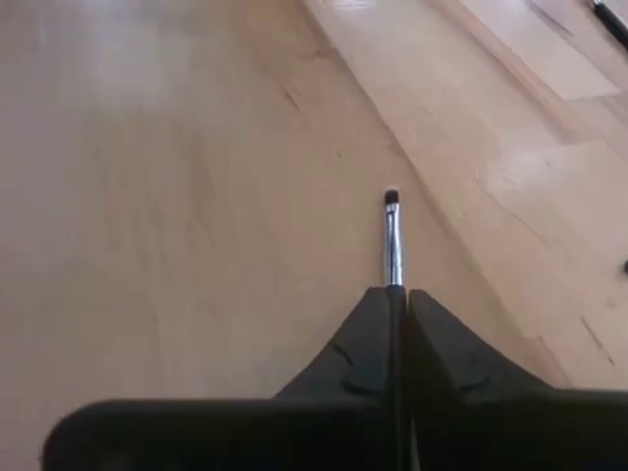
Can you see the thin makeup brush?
yes

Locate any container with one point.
I can't see the container here.

